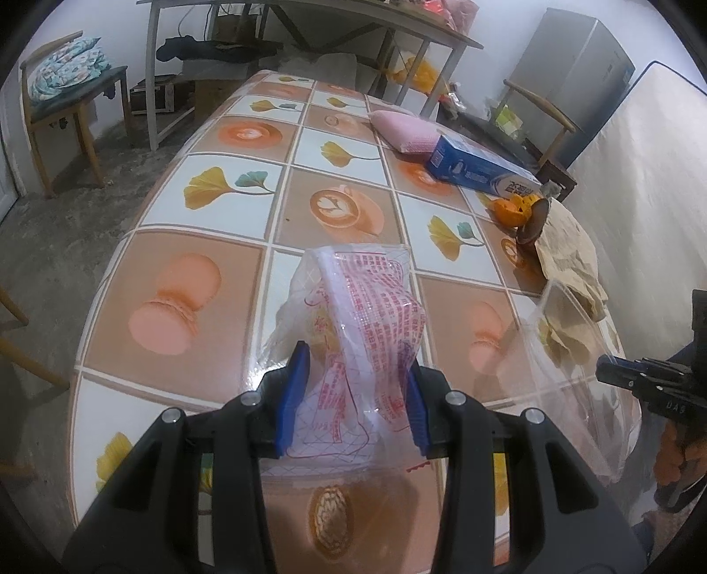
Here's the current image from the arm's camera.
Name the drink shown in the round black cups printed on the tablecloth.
The printed cups aren't black; they're orange-brown, holding coffee.

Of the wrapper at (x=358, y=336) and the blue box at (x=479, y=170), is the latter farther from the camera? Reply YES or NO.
YES.

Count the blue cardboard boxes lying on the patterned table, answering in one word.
One

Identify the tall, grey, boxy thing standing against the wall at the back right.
A metal cabinet or fridge

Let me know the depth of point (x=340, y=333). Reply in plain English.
The depth is 9.6 centimetres.

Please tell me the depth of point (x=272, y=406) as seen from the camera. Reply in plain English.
That's 7.5 centimetres.

